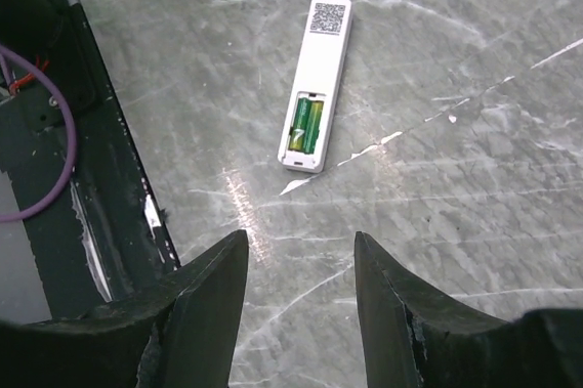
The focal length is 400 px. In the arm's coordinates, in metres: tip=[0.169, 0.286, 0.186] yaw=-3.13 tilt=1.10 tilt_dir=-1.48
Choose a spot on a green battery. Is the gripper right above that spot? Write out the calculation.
Green battery: pixel (296, 143)
Spot straight below the gripper: (344, 263)
Gap right in the image ≈ -0.034 m
Gap up in the image ≈ 0.092 m
Image right, in the arm's axes = (cos(yaw), sin(yaw)) = (cos(-3.13), sin(-3.13)) = (-1.000, -0.012)
Image up, in the arm's axes = (-sin(yaw), cos(yaw)) = (0.012, -1.000)
Move = gap right × image right + gap up × image up = -0.034 × (-1.000, -0.012) + 0.092 × (0.012, -1.000) = (0.035, -0.092) m
Goal = tip + move = (0.169, 0.286) + (0.035, -0.092) = (0.204, 0.194) m
Distance to move = √(0.035² + (-0.092)²) = 0.098 m
Lined up (within 0.02 m)? 0.098 ≥ 0.02, so no
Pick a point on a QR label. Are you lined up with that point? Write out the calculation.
QR label: pixel (328, 15)
Spot straight below the gripper: (344, 263)
Gap right in the image ≈ -0.008 m
Gap up in the image ≈ 0.202 m
Image right, in the arm's axes = (cos(yaw), sin(yaw)) = (cos(-3.13), sin(-3.13)) = (-1.000, -0.012)
Image up, in the arm's axes = (-sin(yaw), cos(yaw)) = (0.012, -1.000)
Move = gap right × image right + gap up × image up = -0.008 × (-1.000, -0.012) + 0.202 × (0.012, -1.000) = (0.010, -0.202) m
Goal = tip + move = (0.169, 0.286) + (0.010, -0.202) = (0.179, 0.084) m
Distance to move = √(0.010² + (-0.202)²) = 0.202 m
Lined up (within 0.02 m)? 0.202 ≥ 0.02, so no
